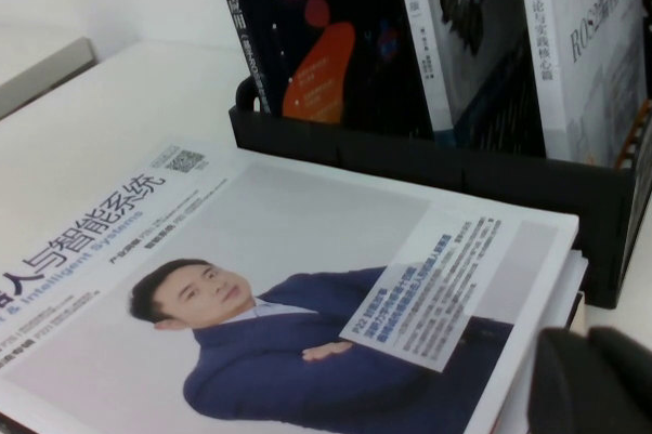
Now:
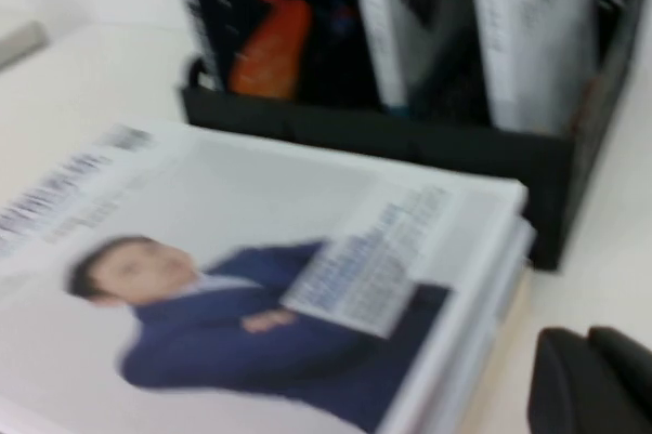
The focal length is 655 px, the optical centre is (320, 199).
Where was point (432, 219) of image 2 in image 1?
[485, 250]
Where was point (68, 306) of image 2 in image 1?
[132, 328]
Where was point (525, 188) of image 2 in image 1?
[580, 221]
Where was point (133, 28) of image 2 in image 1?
[180, 46]
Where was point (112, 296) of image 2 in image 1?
[172, 319]
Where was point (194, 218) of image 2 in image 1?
[249, 243]
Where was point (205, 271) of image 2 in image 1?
[262, 297]
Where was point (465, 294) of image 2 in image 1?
[522, 329]
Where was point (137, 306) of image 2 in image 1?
[197, 331]
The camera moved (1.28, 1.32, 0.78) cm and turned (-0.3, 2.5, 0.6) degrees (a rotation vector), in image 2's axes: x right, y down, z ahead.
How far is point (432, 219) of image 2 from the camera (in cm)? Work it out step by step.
Match in image 1: (485, 250)
Lens distortion: small
Corrected for the turn = (485, 250) rotated by (0.3, -2.5, -0.6) degrees = (455, 244)
Disparity in y = 244 - 219 = 25 px
Pixels from centre = 244 - 199 = 45 px
Depth = (focal length * move down - pixels from centre * move ahead) / disparity = (655 * 1.32 - 45 * 0.78) / 25 = (864.6 - 35.1) / 25 = 829.5 / 25 = 33.2 cm
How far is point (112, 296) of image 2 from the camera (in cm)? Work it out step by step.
Match in image 1: (172, 319)
Lens distortion: small
Corrected for the turn = (172, 319) rotated by (0.3, -2.5, -0.6) degrees = (143, 318)
Disparity in x = 143 - 112 = 31 px
Pixels from centre = 143 - 320 = -177 px
Depth = (focal length * move right - pixels from centre * move ahead) / disparity = (655 * 1.28 - (-177) * 0.78) / 31 = (838.4 - (-138.06)) / 31 = 976.46 / 31 = 31.5 cm
